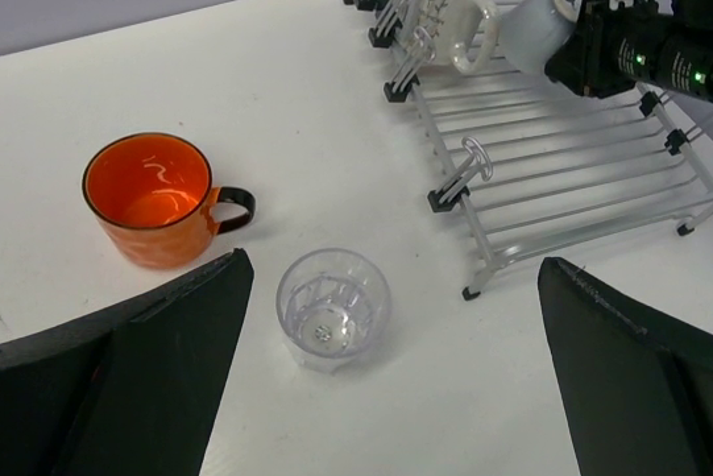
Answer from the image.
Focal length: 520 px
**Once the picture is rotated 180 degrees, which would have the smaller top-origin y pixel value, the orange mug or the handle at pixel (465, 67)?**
the orange mug

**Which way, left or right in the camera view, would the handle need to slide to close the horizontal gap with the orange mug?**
left

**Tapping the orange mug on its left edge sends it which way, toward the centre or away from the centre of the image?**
toward the centre

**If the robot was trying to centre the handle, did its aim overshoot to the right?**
no

